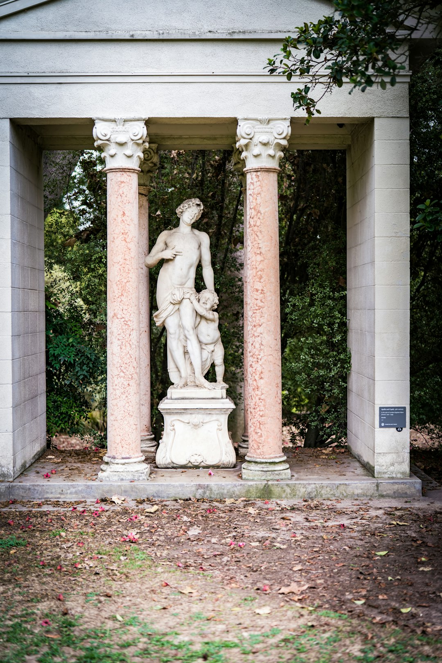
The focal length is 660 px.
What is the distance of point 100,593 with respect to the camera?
18.3 feet

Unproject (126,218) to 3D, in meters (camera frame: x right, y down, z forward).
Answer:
(-1.22, -1.45, 8.49)

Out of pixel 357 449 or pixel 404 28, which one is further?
pixel 357 449

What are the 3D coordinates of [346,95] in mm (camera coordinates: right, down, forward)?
(1604, -3030, 8477)

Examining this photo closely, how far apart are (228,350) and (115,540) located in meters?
6.60

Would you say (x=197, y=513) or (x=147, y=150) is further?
(x=147, y=150)

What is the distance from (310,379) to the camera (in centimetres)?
1077

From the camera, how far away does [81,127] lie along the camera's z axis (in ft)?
31.6

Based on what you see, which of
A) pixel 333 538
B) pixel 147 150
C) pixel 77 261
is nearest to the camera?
pixel 333 538

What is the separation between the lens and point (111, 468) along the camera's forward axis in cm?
854

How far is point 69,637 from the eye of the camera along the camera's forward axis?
15.4 feet

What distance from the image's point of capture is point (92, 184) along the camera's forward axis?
522 inches

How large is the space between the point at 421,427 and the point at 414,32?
6.41 m

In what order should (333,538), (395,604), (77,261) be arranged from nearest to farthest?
(395,604) → (333,538) → (77,261)

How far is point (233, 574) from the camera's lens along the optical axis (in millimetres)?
6035

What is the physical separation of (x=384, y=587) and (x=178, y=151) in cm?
997

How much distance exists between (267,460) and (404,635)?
12.9 feet

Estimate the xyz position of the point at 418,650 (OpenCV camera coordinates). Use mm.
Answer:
(1326, 2148, 4445)

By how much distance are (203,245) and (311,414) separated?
352 cm

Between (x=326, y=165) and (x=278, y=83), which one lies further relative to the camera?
(x=326, y=165)

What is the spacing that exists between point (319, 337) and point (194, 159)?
5025 millimetres

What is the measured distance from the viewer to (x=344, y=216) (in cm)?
1249

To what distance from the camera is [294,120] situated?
872cm
